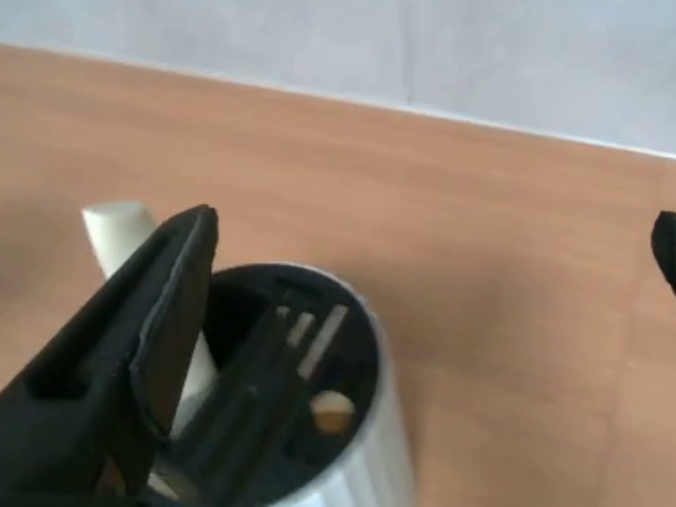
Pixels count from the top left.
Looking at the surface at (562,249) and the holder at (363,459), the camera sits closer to the holder at (363,459).
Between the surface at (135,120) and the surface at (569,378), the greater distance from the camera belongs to the surface at (135,120).
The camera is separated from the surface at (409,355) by 21.1 inches.
